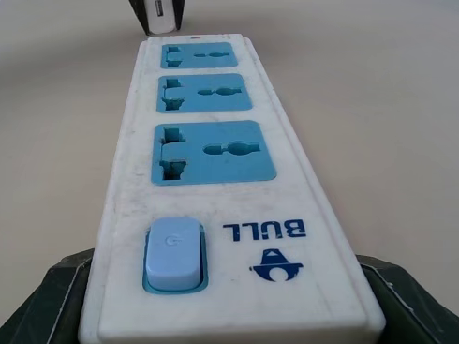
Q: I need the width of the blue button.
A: roughly 1.2 cm
